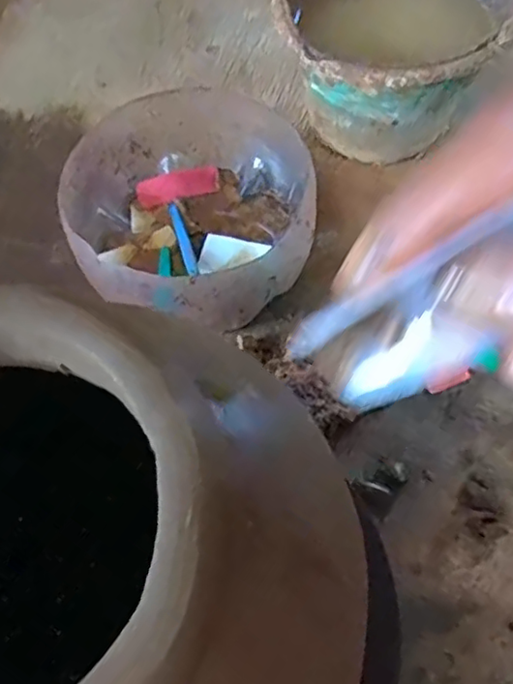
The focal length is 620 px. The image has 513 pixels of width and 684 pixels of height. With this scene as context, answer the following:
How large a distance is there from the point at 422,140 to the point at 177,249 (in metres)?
0.307

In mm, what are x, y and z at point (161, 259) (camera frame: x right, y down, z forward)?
(-103, -89, 666)

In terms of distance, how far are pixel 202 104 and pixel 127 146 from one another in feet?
0.309

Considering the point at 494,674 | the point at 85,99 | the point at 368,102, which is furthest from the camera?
the point at 85,99

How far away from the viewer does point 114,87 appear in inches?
33.34

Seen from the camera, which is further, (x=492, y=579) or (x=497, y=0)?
(x=497, y=0)

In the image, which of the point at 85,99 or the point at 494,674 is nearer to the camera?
the point at 494,674

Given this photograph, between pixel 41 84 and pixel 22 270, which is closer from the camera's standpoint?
pixel 22 270

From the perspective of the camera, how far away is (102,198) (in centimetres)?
67.2

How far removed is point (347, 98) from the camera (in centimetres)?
64.7

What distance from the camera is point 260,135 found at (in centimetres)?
67.4

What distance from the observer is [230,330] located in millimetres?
613

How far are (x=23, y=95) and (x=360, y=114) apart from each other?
0.467 metres

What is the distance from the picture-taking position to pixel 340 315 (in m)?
0.140

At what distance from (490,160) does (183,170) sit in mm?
616

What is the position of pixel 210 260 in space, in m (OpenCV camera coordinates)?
(-0.050, -0.087, 0.663)

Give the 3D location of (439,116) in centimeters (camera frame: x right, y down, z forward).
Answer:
(20.5, -25.2, 69.8)

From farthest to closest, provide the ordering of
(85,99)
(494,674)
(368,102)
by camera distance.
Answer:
(85,99) > (368,102) > (494,674)

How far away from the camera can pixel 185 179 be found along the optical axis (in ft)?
2.340

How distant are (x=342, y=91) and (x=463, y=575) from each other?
48.2cm

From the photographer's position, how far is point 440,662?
495 mm

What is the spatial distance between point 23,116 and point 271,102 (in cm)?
32.7

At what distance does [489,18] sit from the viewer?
0.675 metres
